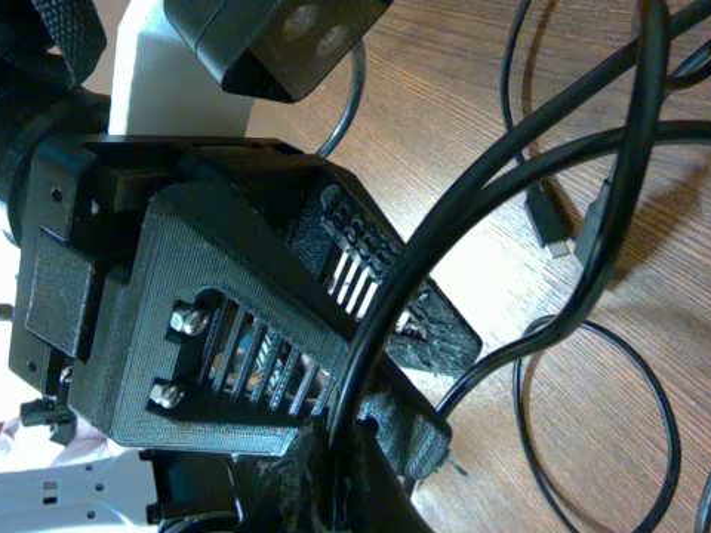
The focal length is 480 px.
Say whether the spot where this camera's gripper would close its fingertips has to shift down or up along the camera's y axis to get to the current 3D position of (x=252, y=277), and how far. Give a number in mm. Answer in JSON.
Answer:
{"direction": "up", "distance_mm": 32}

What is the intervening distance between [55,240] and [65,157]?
1.8cm

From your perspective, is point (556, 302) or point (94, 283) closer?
point (94, 283)

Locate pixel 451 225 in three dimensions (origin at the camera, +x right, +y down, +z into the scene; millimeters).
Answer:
(15, -6, 75)

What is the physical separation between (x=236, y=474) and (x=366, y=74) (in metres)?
0.329

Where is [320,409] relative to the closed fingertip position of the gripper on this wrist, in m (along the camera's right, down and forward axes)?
(-0.005, -0.001, 0.018)

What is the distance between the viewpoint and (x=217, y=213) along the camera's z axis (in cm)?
10.0

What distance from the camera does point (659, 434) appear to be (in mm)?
184

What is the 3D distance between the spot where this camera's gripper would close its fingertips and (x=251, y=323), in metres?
0.034

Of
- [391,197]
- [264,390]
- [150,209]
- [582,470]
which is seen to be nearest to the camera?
[150,209]

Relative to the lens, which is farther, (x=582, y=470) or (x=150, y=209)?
(x=582, y=470)

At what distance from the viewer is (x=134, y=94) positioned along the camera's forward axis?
13.8 centimetres

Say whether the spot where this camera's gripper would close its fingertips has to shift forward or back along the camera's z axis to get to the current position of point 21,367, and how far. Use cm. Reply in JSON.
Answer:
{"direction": "forward", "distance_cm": 1.7}

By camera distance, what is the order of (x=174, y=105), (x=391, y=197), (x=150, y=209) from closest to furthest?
1. (x=150, y=209)
2. (x=174, y=105)
3. (x=391, y=197)

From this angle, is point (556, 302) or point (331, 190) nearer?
point (331, 190)

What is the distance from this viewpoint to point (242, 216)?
4.16 inches

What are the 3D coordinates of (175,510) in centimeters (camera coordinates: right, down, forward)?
(-12.6, 17.1, 33.1)

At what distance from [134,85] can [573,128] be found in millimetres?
171

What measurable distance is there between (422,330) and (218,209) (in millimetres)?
81

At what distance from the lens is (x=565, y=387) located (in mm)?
220

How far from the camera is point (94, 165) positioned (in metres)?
0.099

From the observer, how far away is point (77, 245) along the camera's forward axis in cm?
10.1

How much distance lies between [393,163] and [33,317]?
0.837 ft

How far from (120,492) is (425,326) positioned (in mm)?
286

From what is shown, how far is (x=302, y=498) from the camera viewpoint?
0.203 ft

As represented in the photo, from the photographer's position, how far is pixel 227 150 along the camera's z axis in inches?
5.47

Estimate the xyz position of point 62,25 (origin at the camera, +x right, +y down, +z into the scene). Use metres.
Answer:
(-0.086, -0.071, 0.138)
